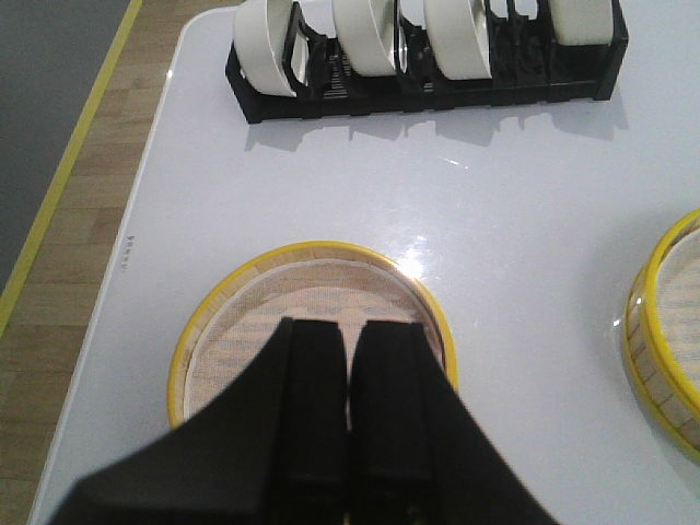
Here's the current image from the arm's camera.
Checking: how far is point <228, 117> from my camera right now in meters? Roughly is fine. 0.65 m
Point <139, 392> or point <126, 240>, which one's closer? point <139, 392>
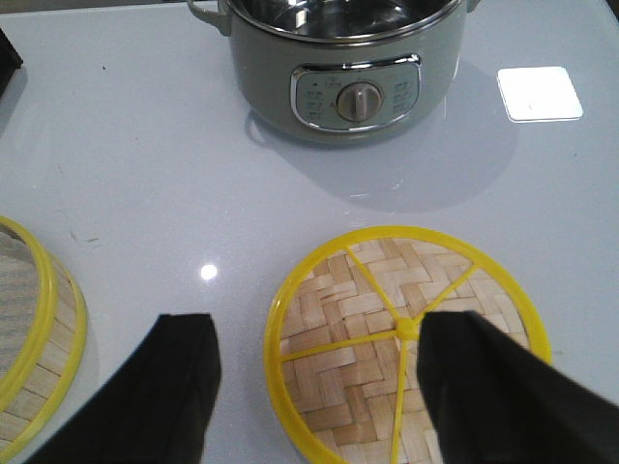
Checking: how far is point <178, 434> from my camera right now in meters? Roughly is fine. 0.08 m
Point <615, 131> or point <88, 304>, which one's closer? point <88, 304>
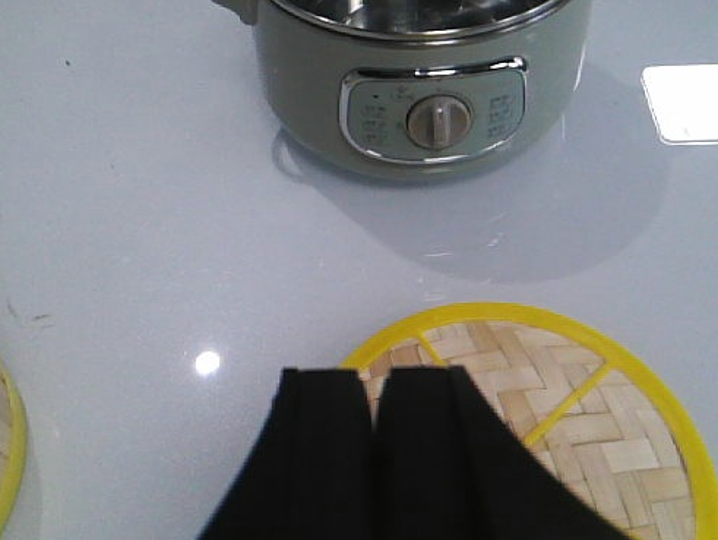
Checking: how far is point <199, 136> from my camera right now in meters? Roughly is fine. 0.58 m
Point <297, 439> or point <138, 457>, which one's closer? point <297, 439>
